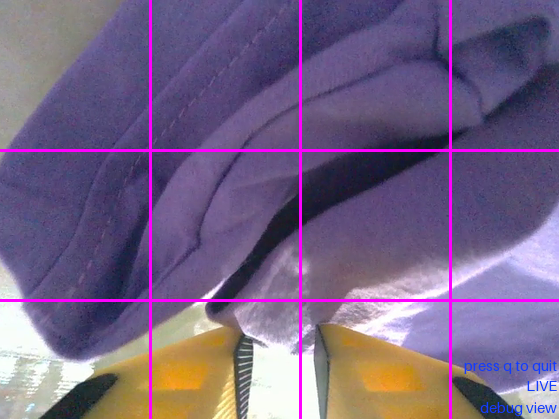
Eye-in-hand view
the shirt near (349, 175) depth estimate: 7.7 cm.
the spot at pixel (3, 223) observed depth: 6.9 cm.
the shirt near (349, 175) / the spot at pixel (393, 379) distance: 4.4 cm.
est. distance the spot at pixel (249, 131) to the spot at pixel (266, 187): 1.2 cm.
